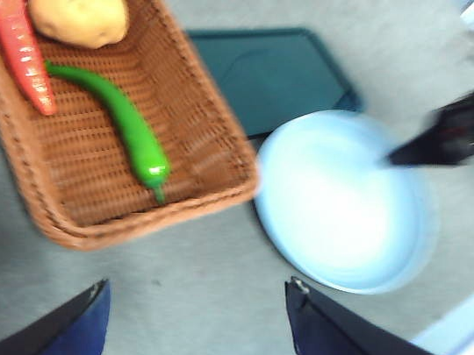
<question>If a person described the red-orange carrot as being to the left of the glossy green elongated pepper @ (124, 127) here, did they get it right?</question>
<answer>Yes</answer>
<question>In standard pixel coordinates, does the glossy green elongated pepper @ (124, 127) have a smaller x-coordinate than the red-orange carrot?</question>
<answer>No</answer>
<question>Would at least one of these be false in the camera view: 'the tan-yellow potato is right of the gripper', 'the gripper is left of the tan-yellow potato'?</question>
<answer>Yes</answer>
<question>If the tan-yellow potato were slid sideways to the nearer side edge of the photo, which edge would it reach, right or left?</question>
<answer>Left</answer>
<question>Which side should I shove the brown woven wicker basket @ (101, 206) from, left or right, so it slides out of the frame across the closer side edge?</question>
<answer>Right</answer>
